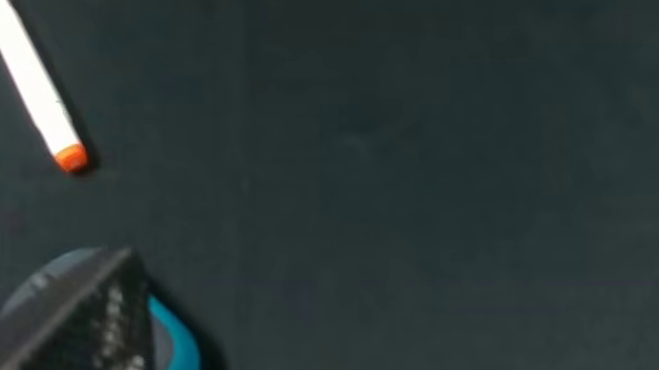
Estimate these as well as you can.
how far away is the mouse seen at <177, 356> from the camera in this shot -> The mouse seen at <177, 356> sits 35 cm from the camera.
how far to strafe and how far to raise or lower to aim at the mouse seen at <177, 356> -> The alignment correction needed for the mouse seen at <177, 356> in the gripper's frame is 11 cm left and 16 cm down.
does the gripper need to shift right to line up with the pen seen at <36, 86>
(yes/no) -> No
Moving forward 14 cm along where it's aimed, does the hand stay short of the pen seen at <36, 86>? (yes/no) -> Yes
